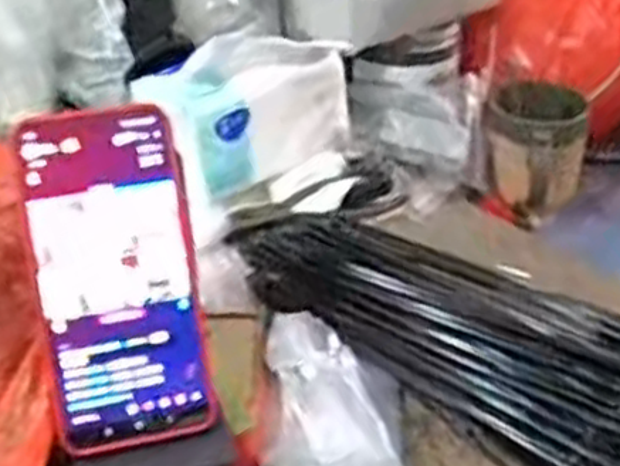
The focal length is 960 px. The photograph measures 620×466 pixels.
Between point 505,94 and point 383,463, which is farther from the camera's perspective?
point 505,94

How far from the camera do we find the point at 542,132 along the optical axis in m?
0.786

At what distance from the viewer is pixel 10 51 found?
677 mm

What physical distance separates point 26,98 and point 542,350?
395 millimetres

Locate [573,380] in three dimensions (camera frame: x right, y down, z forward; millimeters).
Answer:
(155, 86, 562)

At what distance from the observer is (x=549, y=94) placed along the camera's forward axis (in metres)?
0.830

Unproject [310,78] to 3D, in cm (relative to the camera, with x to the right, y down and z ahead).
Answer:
(0.0, -11.7, 73.5)

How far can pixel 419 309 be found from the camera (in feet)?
2.006

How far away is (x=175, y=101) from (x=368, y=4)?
173mm

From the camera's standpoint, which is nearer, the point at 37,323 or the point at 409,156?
the point at 37,323

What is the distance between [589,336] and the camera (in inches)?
23.57

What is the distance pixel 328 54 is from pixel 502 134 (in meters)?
0.168

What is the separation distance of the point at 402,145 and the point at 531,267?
148 millimetres

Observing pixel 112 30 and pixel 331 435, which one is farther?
pixel 112 30

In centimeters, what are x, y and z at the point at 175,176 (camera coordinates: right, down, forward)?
(-6.7, -2.8, 47.9)

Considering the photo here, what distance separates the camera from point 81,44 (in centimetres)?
72.3

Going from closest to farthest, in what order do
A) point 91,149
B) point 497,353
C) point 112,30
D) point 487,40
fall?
point 91,149
point 497,353
point 112,30
point 487,40

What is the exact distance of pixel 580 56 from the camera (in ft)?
2.828

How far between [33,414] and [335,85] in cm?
39.0

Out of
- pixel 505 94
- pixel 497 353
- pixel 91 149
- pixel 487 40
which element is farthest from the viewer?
pixel 487 40

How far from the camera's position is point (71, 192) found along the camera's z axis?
463 millimetres

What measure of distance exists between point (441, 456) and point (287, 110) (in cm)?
29.8

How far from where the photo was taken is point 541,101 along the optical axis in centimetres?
82.3
